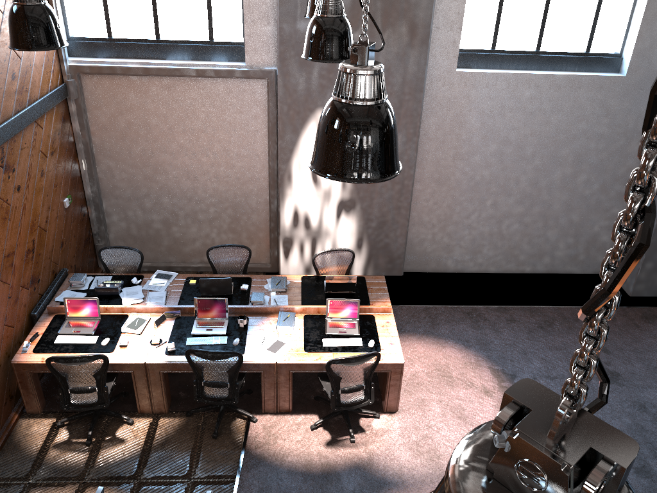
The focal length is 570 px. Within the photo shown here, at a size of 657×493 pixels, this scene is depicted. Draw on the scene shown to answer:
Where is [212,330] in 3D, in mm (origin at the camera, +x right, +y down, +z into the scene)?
(-1303, 944, 6366)

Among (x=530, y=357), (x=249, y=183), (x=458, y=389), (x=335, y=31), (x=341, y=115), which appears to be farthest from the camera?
(x=249, y=183)

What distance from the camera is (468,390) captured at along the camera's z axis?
22.3 feet

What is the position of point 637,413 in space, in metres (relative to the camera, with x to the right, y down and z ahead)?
(3.57, 1.93, 6.58)

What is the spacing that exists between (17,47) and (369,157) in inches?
138

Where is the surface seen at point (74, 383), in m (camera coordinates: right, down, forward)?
(-2.55, 1.37, 5.70)

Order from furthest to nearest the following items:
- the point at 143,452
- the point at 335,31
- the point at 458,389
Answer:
the point at 458,389 > the point at 143,452 > the point at 335,31

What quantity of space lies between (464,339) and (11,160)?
19.2 feet

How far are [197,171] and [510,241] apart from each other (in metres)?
4.90

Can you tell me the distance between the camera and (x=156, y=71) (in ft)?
24.2

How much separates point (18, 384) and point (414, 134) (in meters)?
5.59

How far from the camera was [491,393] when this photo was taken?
22.2 ft

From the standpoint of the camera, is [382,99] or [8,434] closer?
[382,99]

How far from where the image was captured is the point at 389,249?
28.0 feet

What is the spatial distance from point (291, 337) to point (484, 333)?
2904 mm

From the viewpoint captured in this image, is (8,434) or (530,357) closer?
(8,434)

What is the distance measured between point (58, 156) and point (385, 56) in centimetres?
434

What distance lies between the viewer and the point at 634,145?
823 centimetres

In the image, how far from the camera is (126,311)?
6.66 metres

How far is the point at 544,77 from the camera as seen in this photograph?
25.2 feet

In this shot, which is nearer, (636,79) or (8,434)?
(8,434)

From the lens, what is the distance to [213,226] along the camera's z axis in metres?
8.60

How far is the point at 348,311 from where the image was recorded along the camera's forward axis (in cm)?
664
